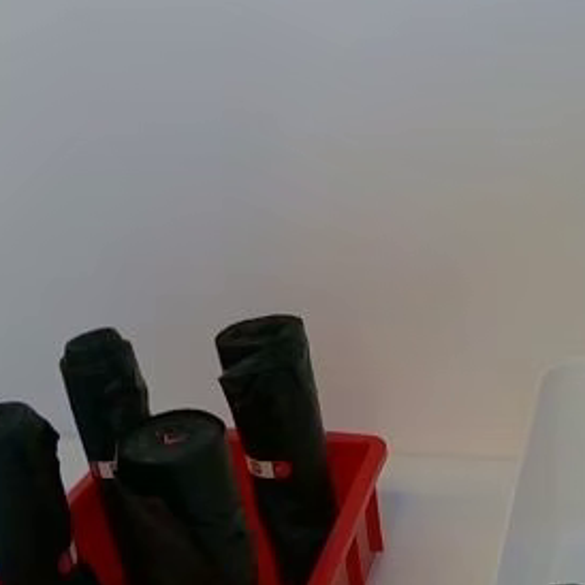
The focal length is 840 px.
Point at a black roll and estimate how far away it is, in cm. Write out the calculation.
Pixel: (263, 353)
Endpoints: (248, 459), (326, 444)
Apparent size = sqrt((326 - 248)^2 + (459 - 444)^2) = 79 px
Real size: about 4.3 cm
Depth = focal length * real size / apparent size = 840 * 4.3 / 79 = 45.7 cm
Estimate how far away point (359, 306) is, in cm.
58.5
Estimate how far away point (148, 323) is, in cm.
63.7
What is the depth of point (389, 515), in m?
0.562
